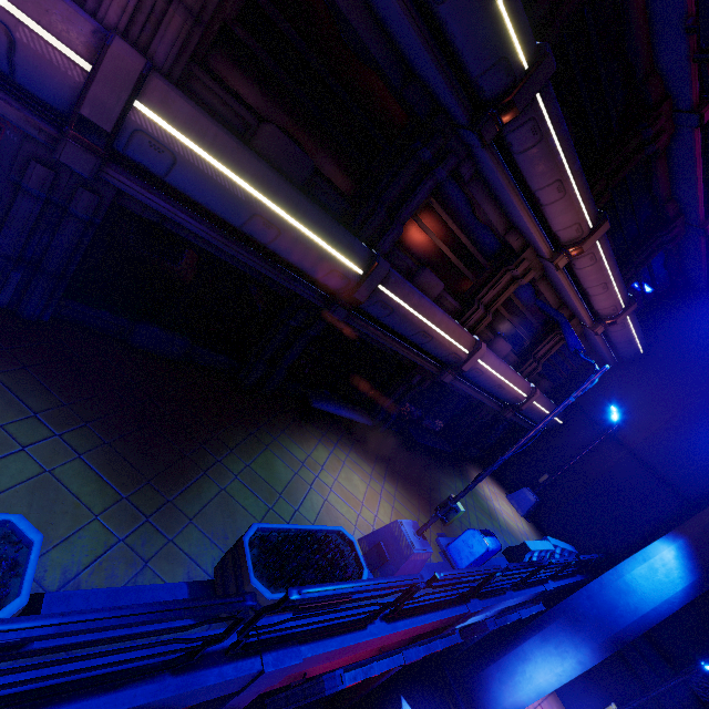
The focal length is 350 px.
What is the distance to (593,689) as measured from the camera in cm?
1448

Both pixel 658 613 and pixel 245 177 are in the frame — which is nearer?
pixel 245 177

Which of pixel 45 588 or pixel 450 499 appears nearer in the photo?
pixel 45 588

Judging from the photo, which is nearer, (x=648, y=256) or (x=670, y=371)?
(x=648, y=256)

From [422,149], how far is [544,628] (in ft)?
46.6

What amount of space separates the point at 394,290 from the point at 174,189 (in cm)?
479

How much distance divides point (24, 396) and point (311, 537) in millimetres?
4773

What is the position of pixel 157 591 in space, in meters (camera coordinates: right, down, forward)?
(-2.43, 2.92, 4.38)

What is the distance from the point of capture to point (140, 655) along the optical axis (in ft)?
11.7

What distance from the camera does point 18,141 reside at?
524 centimetres

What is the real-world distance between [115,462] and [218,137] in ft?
16.8

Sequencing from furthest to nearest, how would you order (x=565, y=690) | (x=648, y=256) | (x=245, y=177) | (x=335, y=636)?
(x=565, y=690)
(x=648, y=256)
(x=245, y=177)
(x=335, y=636)

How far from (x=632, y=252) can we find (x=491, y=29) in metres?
10.9

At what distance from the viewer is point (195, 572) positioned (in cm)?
489

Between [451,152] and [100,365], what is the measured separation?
26.9 ft

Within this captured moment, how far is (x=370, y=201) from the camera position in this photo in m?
7.68

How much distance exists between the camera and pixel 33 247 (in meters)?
5.93

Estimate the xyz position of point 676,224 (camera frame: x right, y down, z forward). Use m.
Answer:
(11.37, -4.60, 12.52)

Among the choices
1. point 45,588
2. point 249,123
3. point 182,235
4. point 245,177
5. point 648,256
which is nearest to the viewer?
point 45,588

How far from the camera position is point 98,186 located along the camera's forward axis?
566cm

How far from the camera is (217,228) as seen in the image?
637 cm

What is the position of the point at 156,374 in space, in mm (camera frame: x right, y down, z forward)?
(-4123, 427, 7391)

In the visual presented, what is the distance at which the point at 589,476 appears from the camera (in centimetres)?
1600
